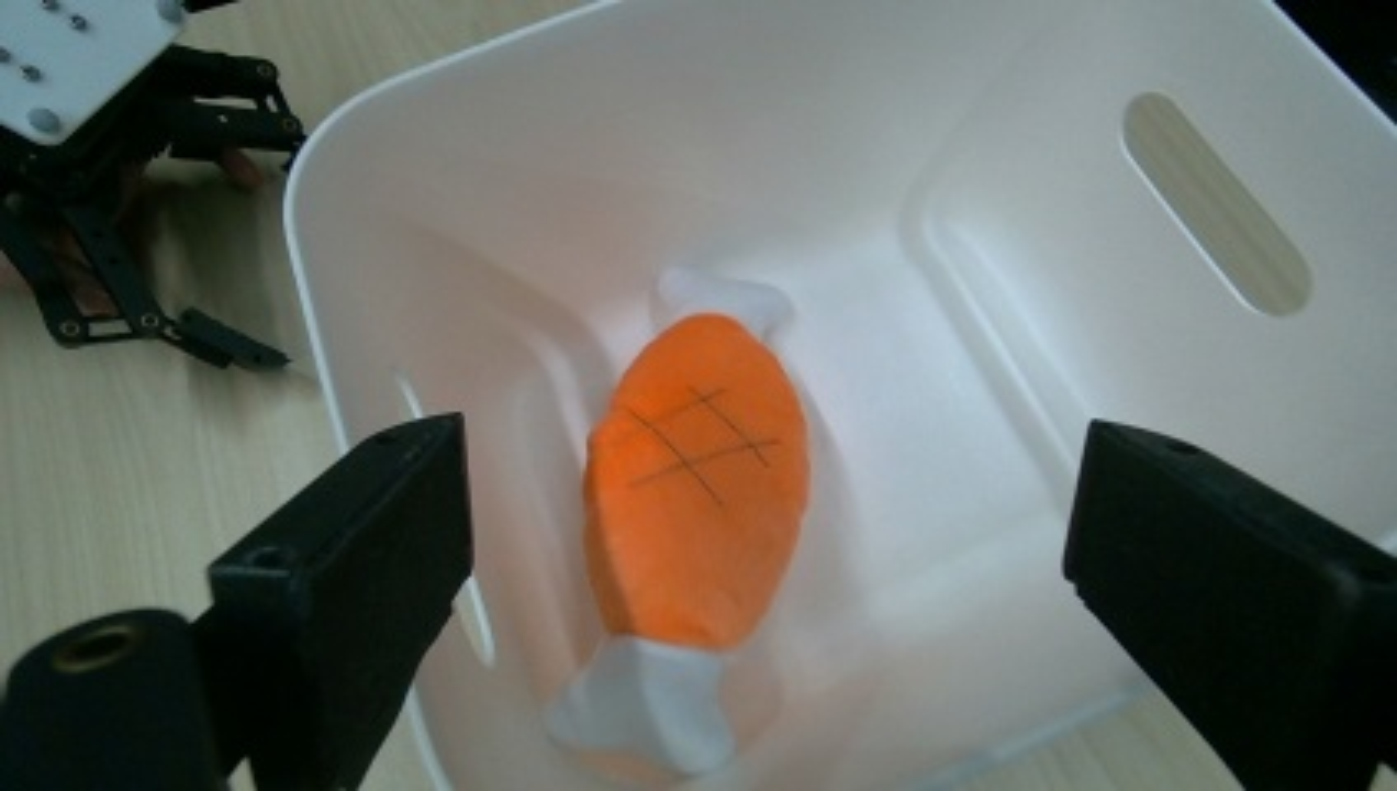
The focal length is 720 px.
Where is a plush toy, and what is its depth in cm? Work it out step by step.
Pixel: (696, 486)
Edge pixels: (584, 497), (792, 544)
Size in the image = √((792 - 584)² + (544 - 497)²) = 213 px
True size ≈ 6.7 cm
Depth = focal length · true size / size in the image = 720 · 6.7 / 213 = 22.6 cm
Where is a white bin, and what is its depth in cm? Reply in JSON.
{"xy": [861, 153], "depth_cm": 28.2}
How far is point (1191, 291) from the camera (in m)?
0.240
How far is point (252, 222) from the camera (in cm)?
33.1
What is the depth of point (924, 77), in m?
0.257
